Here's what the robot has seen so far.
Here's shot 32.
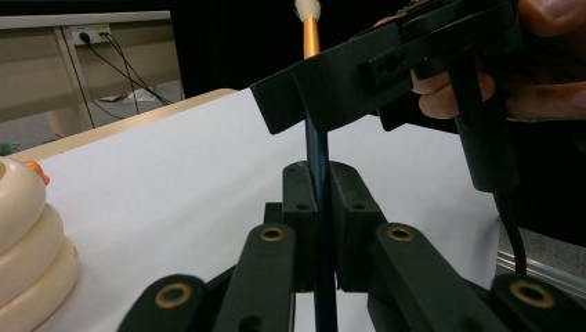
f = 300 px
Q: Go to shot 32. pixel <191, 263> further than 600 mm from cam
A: no
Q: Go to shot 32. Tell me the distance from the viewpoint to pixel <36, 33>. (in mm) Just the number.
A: 1234
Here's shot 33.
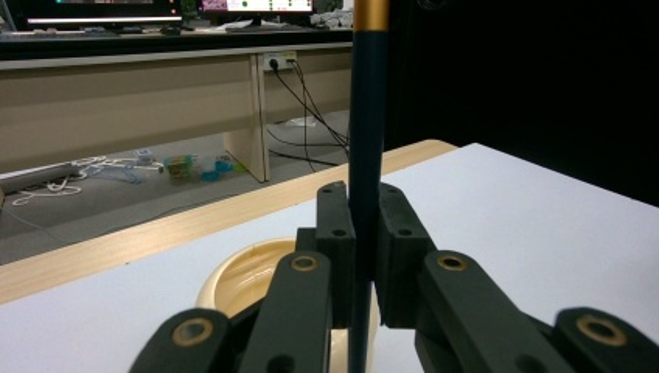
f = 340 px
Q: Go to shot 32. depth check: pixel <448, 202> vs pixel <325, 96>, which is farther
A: pixel <448, 202>
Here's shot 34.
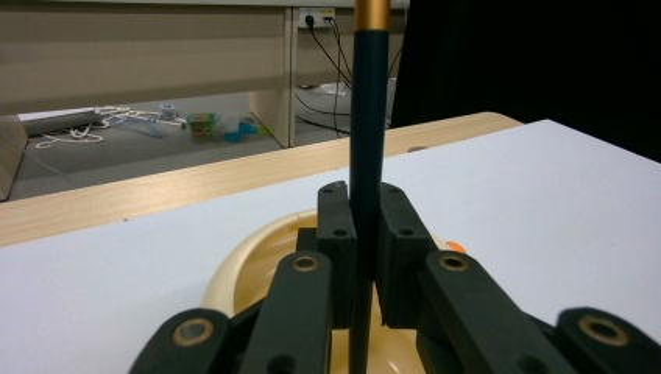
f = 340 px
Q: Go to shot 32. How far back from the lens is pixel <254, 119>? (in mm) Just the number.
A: 525
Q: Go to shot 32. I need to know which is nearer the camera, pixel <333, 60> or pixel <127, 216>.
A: pixel <333, 60>
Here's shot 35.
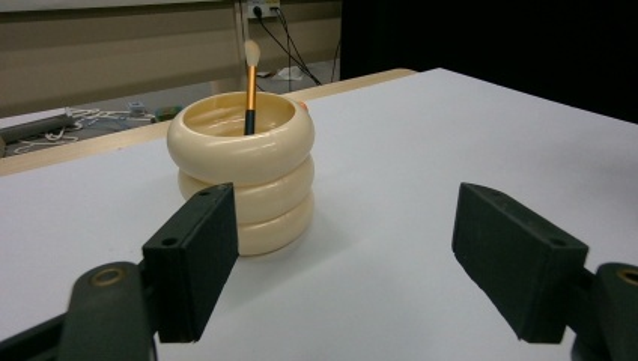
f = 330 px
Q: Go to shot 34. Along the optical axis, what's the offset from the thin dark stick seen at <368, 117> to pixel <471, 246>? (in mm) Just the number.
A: 193
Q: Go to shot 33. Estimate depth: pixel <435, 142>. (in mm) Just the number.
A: 692
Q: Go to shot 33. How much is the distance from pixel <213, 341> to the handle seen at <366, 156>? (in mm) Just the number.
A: 55
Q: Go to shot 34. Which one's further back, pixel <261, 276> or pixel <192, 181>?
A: pixel <192, 181>
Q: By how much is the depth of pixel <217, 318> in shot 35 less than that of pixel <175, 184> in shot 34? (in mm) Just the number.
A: 146
